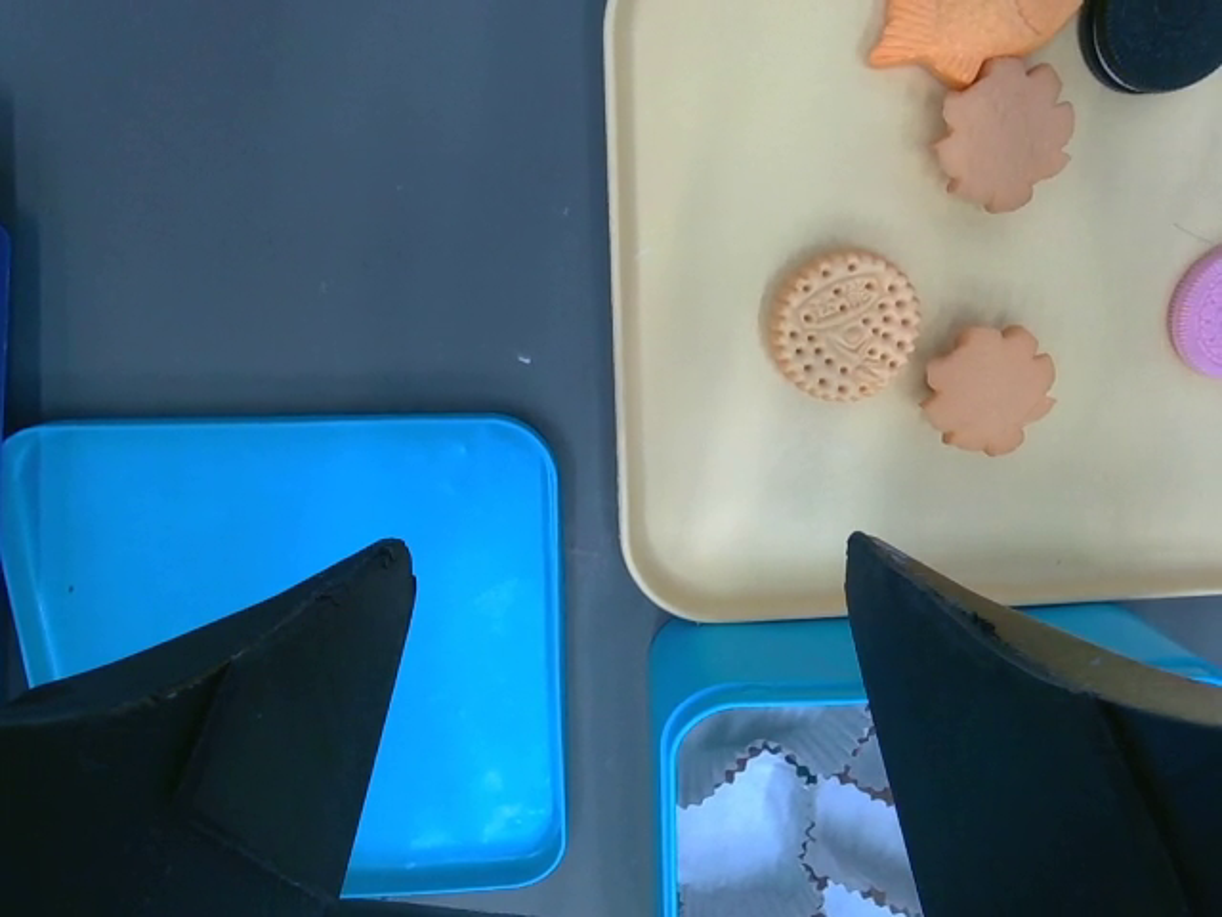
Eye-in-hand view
Prompt: Which side edge of the image, right or left, would the flower-shaped orange cookie at pixel (990, 386) reach first if pushed sideways along the shortest route out?
Response: Right

Prompt: Would turning the camera left swing it away from or toward the flower-shaped orange cookie at pixel (990, 386)?
Response: Away from

Prompt: Which of the black cookie at pixel (1142, 46) or the round dotted orange cookie at pixel (846, 310) sits with a smaller gap to the image's upper border?
Response: The black cookie

Prompt: Turning the picture a quarter turn clockwise, is the black cookie at pixel (1142, 46) then below or above the round dotted orange cookie at pixel (846, 310)?
Response: Below

Prompt: If you spun the picture half a turn, which of the black cookie at pixel (1142, 46) or the flower-shaped orange cookie at pixel (990, 386) would sit lower in the frame?
Response: The black cookie

Prompt: Making a two-panel strip of the fish-shaped orange cookie at pixel (948, 37) and the black cookie at pixel (1142, 46) arranged as they are in the photo, which panel goes on the left, the black cookie at pixel (1142, 46) or the fish-shaped orange cookie at pixel (948, 37)?
Response: The fish-shaped orange cookie

